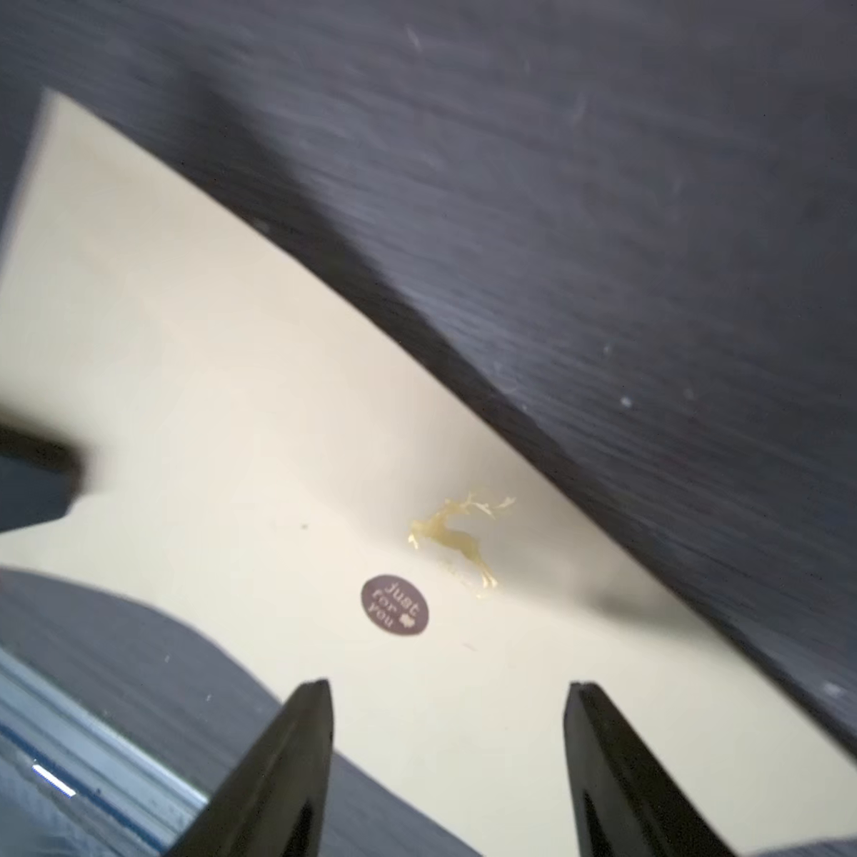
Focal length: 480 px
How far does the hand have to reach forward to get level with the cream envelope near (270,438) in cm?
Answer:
4.8 cm
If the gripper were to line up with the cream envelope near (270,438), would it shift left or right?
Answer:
left
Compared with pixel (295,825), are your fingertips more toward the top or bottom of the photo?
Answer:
top
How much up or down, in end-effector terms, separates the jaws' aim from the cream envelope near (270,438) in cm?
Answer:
up by 3.0 cm
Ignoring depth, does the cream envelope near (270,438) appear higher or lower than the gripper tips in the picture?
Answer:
higher
